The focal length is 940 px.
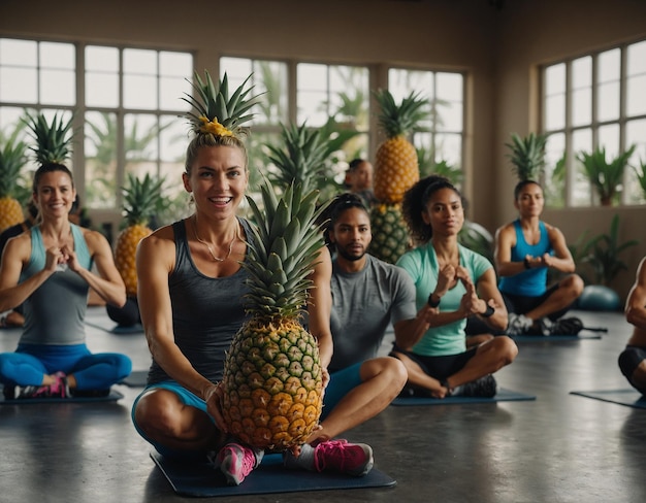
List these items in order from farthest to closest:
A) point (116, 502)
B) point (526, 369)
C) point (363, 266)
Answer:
point (526, 369), point (363, 266), point (116, 502)

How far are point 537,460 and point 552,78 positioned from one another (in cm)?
1158

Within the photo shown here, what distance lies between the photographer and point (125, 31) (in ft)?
44.0

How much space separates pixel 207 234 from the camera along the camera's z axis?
3260 mm

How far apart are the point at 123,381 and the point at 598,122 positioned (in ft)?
31.2

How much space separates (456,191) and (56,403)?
89.1 inches

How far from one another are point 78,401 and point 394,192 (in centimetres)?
342

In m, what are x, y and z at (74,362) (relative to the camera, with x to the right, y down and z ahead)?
(-1.25, 0.56, 4.76)

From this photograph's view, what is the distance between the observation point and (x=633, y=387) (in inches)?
198

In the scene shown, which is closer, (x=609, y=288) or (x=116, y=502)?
(x=116, y=502)

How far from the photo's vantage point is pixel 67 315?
4629mm

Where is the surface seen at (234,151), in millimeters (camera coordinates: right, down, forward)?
(-295, -336, 3154)

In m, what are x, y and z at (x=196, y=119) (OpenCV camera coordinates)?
(-0.44, -0.46, 3.28)

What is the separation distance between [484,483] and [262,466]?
0.76 meters

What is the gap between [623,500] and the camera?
2926 millimetres

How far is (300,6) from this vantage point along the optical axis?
14297 mm

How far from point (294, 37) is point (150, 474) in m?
11.7

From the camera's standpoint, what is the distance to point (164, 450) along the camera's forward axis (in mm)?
3295

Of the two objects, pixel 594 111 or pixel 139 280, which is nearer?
pixel 139 280

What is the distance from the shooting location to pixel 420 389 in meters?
4.84

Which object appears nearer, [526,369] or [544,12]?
[526,369]

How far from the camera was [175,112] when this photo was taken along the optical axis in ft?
45.8

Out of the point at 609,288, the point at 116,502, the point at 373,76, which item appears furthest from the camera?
the point at 373,76
